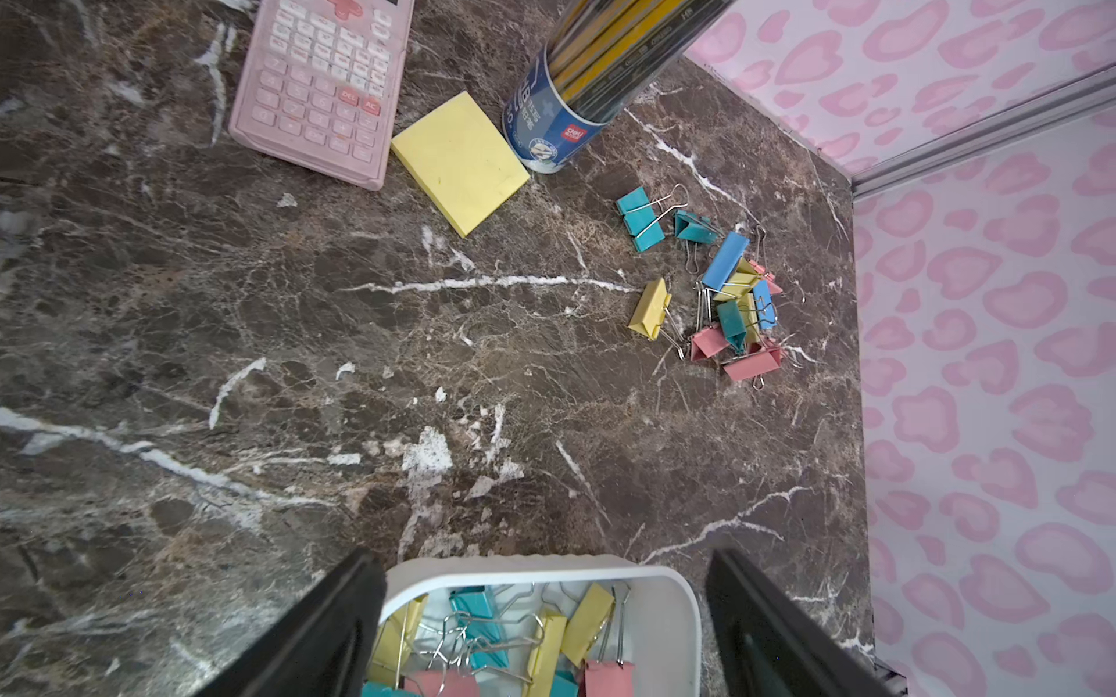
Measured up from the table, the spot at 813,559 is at 0.000 metres.
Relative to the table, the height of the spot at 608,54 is 0.114 metres.
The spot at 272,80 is 0.017 metres above the table.
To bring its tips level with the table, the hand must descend 0.186 metres.
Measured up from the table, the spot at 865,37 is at 0.104 metres.
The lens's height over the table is 0.274 metres.
